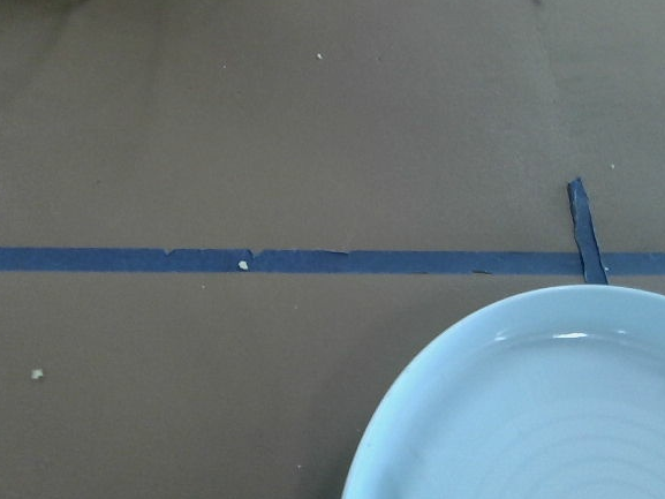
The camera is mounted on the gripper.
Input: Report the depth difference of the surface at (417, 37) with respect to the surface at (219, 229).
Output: 0.050 meters
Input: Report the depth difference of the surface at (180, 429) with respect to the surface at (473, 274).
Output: -0.037 meters
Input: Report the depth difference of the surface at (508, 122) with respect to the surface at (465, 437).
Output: 0.054 meters
